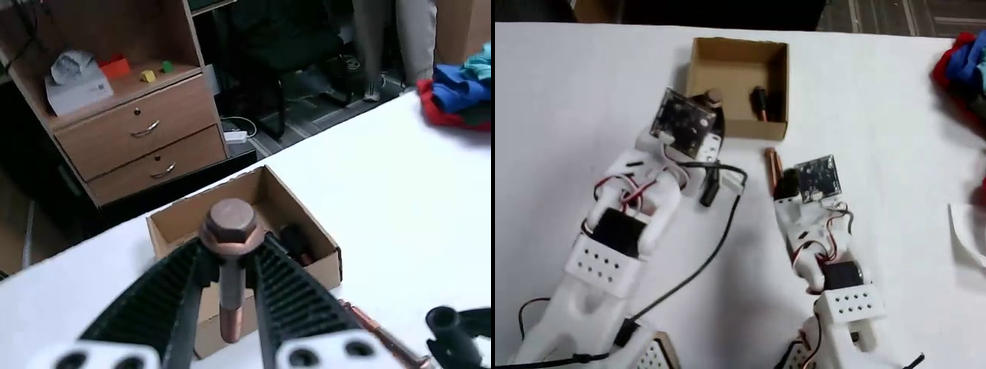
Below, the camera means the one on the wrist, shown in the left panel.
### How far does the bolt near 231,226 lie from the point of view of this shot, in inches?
4.6 in.

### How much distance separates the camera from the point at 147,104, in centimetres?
112.7 cm.

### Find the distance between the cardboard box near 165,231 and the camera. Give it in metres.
0.413 m.

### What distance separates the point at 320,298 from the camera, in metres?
0.095 m.

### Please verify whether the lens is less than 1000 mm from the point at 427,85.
Yes.

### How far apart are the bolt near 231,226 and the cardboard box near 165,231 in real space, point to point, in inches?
12.3 in.

